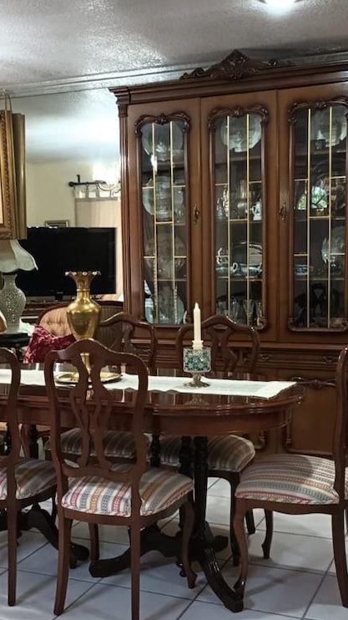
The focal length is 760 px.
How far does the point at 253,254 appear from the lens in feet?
14.6

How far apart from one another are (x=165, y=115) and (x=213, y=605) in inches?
113

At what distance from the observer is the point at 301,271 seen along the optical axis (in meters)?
4.35

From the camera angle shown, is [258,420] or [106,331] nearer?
[258,420]

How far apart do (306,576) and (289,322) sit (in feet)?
5.56

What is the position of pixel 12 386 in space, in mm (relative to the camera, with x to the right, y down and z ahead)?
(-564, 266, 2608)

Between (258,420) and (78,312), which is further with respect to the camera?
(78,312)

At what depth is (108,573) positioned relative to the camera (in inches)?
115

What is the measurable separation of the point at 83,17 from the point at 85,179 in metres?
5.18

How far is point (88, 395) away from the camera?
2681 millimetres

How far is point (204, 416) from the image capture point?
101 inches

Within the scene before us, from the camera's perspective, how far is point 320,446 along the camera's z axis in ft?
13.9

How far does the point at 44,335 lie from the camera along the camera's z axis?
12.1ft

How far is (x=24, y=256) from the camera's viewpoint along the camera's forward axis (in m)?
5.87

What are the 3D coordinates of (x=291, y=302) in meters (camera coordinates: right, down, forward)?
(0.67, -0.04, 4.35)

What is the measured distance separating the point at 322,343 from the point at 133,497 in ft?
6.73

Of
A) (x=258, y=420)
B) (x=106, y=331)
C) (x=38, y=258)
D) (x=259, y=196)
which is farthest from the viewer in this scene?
(x=38, y=258)

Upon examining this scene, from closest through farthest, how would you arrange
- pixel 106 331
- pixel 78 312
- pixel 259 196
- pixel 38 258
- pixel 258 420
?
pixel 258 420 < pixel 78 312 < pixel 259 196 < pixel 106 331 < pixel 38 258

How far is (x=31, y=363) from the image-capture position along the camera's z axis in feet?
12.0

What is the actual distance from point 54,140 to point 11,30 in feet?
11.8

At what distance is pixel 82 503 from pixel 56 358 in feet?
1.68

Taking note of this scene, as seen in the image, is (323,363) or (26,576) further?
(323,363)

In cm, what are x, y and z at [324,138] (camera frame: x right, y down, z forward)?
(81, -93, 424)
